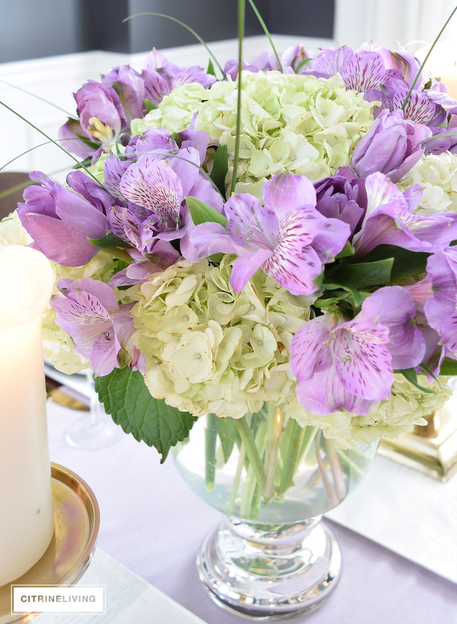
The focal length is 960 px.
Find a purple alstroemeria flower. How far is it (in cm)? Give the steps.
Pixel: (276, 234)
Opposite edges: (191, 237), (349, 233)
Apparent size = √((349 − 191)² + (237 − 233)²) = 158 px
Actual size ≈ 6.6 cm
Depth = focal length × actual size ÷ apparent size = 960 × 6.6 ÷ 158 = 40.1 cm
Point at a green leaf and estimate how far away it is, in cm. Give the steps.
Pixel: (142, 410)
Opposite edges: (97, 377), (180, 440)
Apparent size = √((180 − 97)² + (440 − 377)²) = 104 px
Actual size ≈ 5.6 cm
Depth = focal length × actual size ÷ apparent size = 960 × 5.6 ÷ 104 = 51.7 cm
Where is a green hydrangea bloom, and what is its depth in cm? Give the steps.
Pixel: (271, 123)
Opposite edges: (135, 120), (369, 129)
Apparent size = √((369 − 135)² + (129 − 120)²) = 234 px
Actual size ≈ 11.6 cm
Depth = focal length × actual size ÷ apparent size = 960 × 11.6 ÷ 234 = 47.6 cm
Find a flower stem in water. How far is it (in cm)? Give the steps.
Pixel: (273, 450)
Opposite edges: (266, 504), (275, 406)
Apparent size = √((275 − 266)² + (504 − 406)²) = 98 px
Actual size ≈ 5.6 cm
Depth = focal length × actual size ÷ apparent size = 960 × 5.6 ÷ 98 = 54.9 cm
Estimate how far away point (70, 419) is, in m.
0.75
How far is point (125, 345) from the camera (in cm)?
46.2
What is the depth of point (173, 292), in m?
0.44
